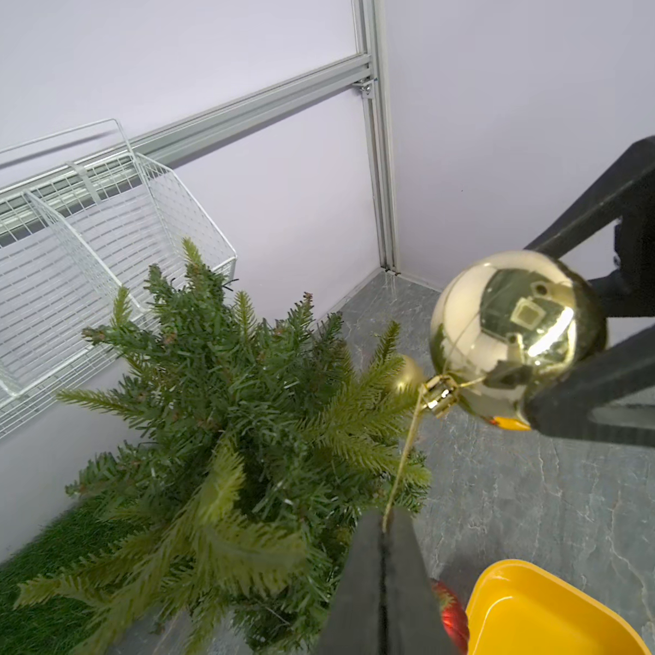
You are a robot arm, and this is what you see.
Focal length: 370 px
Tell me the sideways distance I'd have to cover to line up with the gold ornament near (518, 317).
Estimate: 1.6 inches right.
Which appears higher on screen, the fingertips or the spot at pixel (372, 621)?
The fingertips are higher in the photo.
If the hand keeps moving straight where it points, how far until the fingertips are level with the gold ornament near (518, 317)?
About 1.2 inches.
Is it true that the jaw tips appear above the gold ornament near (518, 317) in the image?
No.
